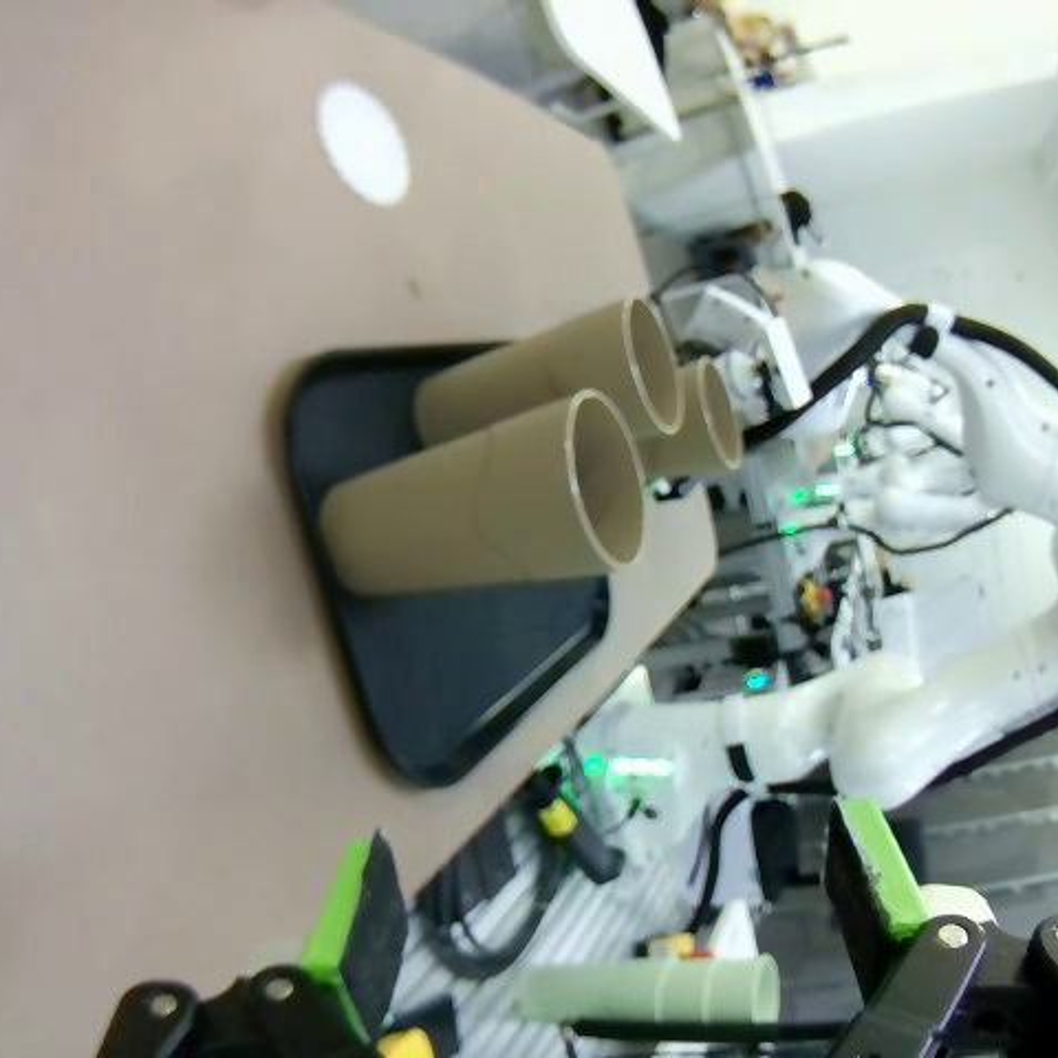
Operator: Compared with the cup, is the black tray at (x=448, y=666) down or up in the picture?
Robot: down
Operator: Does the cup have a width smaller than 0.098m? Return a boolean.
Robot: true
